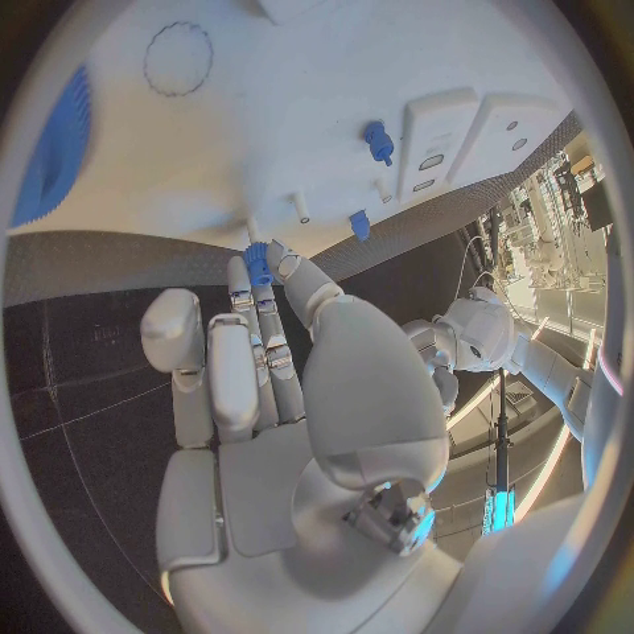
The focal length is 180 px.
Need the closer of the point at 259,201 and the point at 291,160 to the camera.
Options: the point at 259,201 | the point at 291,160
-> the point at 291,160
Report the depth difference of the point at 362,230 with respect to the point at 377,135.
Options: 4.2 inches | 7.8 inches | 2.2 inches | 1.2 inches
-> 4.2 inches
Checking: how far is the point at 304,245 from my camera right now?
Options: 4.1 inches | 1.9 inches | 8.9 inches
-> 8.9 inches
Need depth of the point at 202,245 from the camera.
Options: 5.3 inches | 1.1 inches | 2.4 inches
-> 5.3 inches
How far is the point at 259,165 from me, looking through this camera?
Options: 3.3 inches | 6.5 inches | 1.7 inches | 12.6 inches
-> 3.3 inches
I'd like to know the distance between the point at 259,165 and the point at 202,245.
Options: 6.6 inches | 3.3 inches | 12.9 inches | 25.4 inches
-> 3.3 inches
